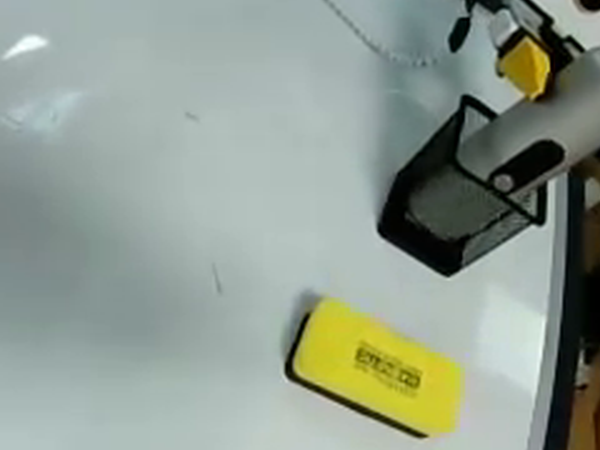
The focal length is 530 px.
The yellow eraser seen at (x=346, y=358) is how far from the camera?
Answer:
29.9 cm.
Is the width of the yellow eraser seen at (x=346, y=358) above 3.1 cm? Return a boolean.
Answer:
True
